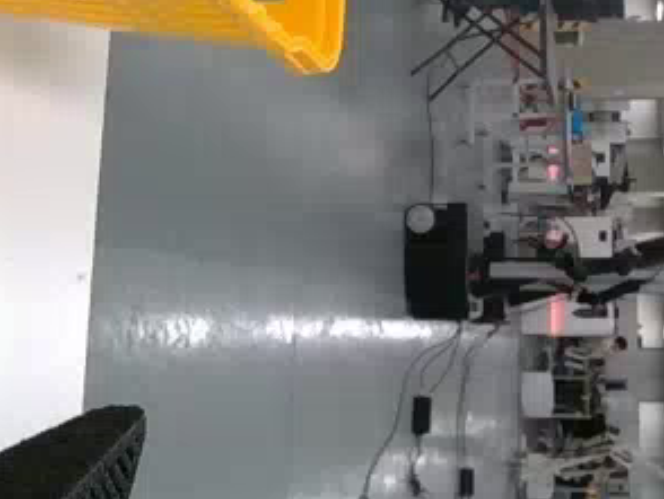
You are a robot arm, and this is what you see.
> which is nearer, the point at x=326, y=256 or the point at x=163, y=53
The point at x=163, y=53.
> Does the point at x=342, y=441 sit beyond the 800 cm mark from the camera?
No.
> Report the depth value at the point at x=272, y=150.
284 cm.
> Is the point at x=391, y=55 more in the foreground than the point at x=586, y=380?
Yes.
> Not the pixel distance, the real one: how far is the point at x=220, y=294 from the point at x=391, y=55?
215 cm.
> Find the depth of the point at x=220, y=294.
249 cm.
